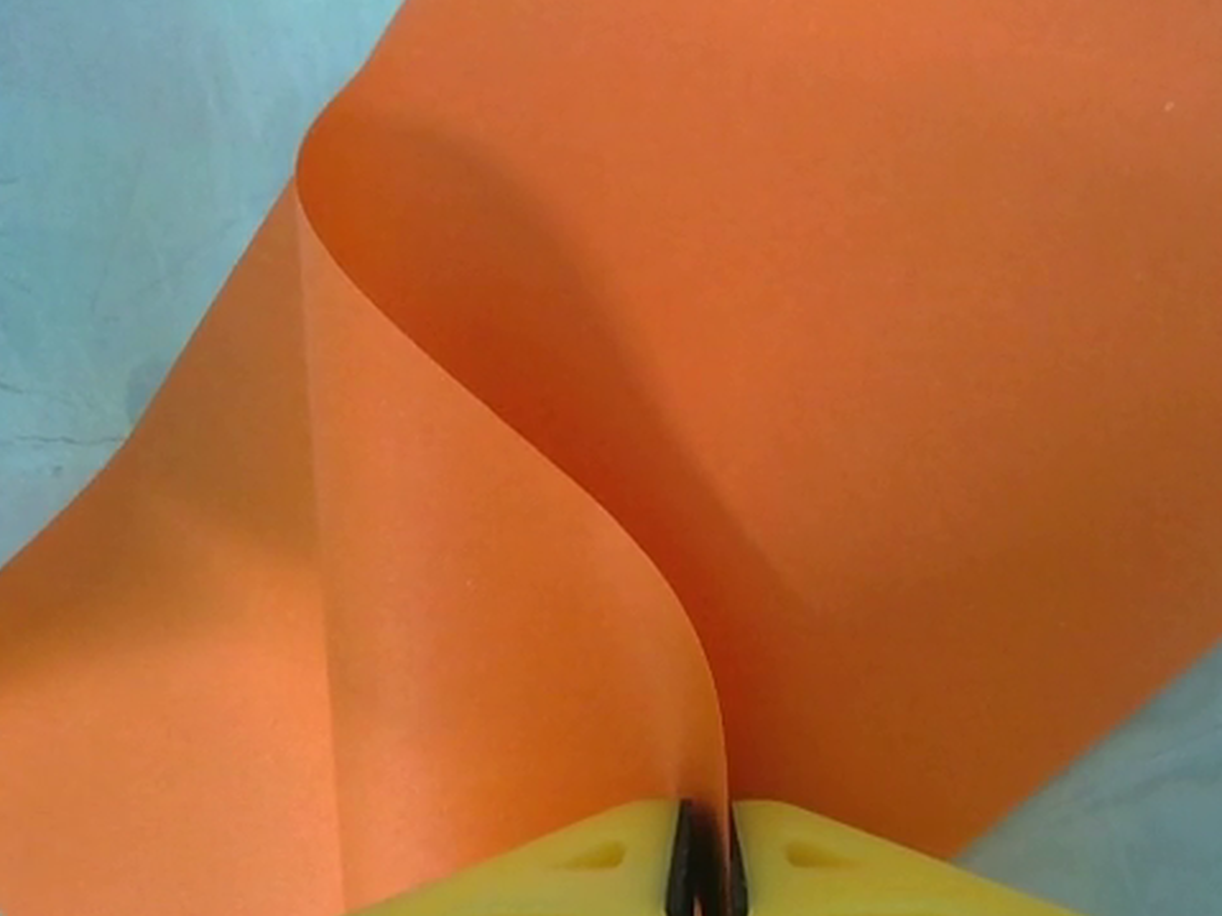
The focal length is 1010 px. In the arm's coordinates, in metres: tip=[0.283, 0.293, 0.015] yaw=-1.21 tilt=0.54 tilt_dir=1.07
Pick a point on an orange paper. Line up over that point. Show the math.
Orange paper: pixel (830, 304)
Spot straight below the gripper: (705, 851)
Error right in the image ≈ 0.011 m
Error up in the image ≈ 0.049 m
Image right, in the arm's axes = (cos(yaw), sin(yaw)) = (cos(-1.21), sin(-1.21)) = (0.353, -0.936)
Image up, in the arm's axes = (-sin(yaw), cos(yaw)) = (0.936, 0.353)
Move = error right × image right + error up × image up = 0.011 × (0.353, -0.936) + 0.049 × (0.936, 0.353) = (0.050, 0.007) m
Target = tip + move = (0.283, 0.293) + (0.050, 0.007) = (0.333, 0.300) m
Distance to move = √(0.050² + 0.007²) = 0.050 m
Lined up before the move (within 0.02 m)? 0.050 ≥ 0.02, so no
